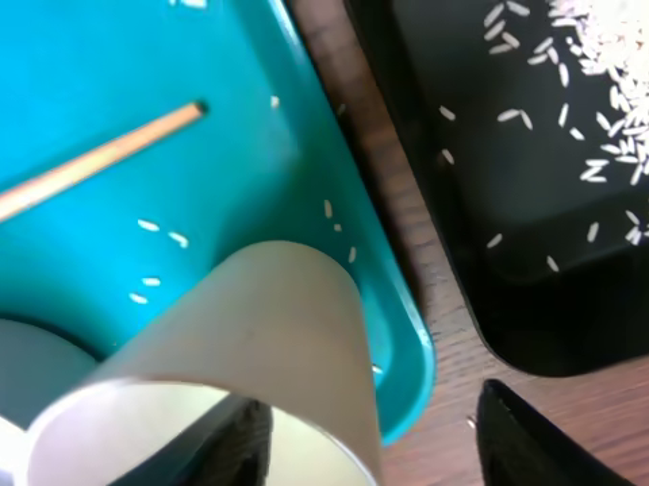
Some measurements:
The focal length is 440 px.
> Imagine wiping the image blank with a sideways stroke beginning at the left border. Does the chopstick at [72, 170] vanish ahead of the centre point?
Yes.
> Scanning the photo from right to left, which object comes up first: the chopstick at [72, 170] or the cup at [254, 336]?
The cup.
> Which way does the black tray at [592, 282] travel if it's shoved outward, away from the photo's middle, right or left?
Right.
